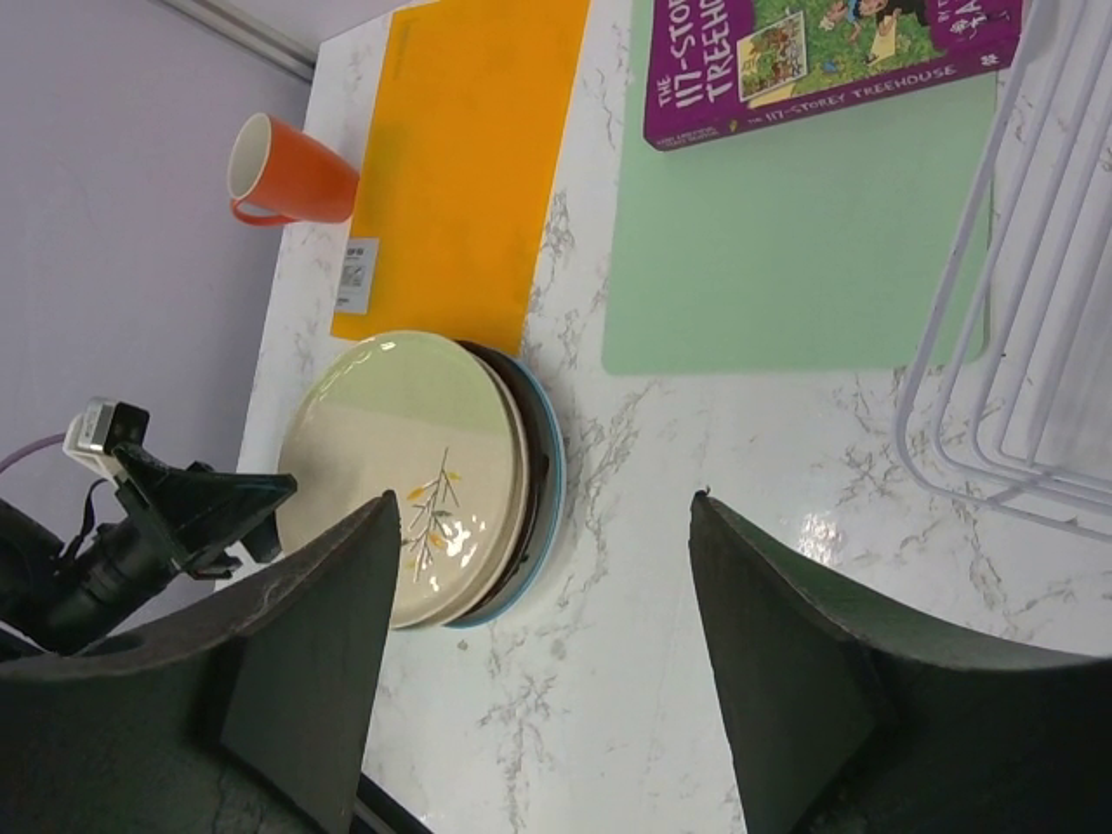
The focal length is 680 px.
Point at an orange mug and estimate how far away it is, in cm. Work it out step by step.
Position in the image: (284, 172)
Opposite edges: (228, 169), (353, 169)
Size in the image = 353 - 228 = 125 px
Physical size: about 11.6 cm
Distance = focal length * physical size / size in the image = 680 * 11.6 / 125 = 63.1 cm
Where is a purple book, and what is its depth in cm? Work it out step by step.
Position in the image: (735, 65)
Opposite edges: (648, 75), (972, 75)
Size in the image = 972 - 648 = 324 px
Physical size: about 17.9 cm
Distance = focal length * physical size / size in the image = 680 * 17.9 / 324 = 37.6 cm
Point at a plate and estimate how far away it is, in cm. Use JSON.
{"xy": [407, 416], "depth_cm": 49.2}
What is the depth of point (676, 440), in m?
0.407
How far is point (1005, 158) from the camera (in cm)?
31.2
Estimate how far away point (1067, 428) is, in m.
0.284
